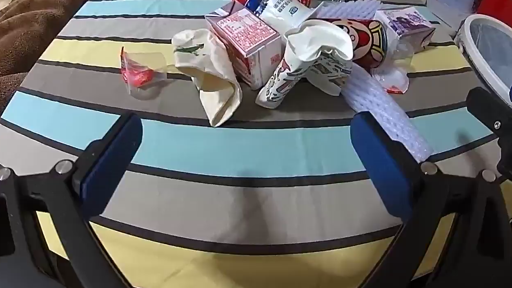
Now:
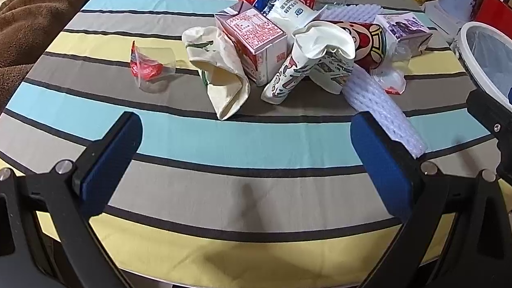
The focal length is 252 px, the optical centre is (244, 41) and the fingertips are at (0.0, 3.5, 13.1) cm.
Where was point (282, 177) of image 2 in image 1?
[277, 186]
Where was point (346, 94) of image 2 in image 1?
[345, 95]
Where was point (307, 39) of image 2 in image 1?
[301, 39]
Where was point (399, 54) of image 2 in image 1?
[401, 52]
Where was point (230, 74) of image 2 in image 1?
[220, 80]
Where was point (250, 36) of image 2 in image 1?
[241, 38]
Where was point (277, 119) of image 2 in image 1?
[273, 124]
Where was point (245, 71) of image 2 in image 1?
[237, 75]
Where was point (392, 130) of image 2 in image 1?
[394, 133]
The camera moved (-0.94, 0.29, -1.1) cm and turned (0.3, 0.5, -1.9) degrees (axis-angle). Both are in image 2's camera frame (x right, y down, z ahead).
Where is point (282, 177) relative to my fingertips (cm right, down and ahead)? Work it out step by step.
Match in image 1: (277, 186)
Lens distortion: too large to triangulate
Estimated depth ≈ 16.7 cm
Right of the camera ≈ 2.8 cm
Down from the camera ≈ 10.2 cm
From the fingertips = (right, down, depth) - fingertips = (2.8, 10.2, 16.7) - (0.0, 3.5, 13.1) = (2.8, 6.7, 3.6) cm
Between the fingers? no
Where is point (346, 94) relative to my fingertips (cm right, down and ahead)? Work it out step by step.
Match in image 1: (345, 95)
Lens distortion: small
Without the rotation = (345, 95) rotated by (-0.3, -0.5, 1.9) degrees = (341, 99)
Parallax in x = 341 - 346 = -5 px, too small to triangulate
Estimated depth ≈ 22.1 cm
Right of the camera ≈ 9.6 cm
Down from the camera ≈ 5.0 cm
From the fingertips = (right, down, depth) - fingertips = (9.6, 5.0, 22.1) - (0.0, 3.5, 13.1) = (9.6, 1.5, 9.0) cm
Between the fingers? no
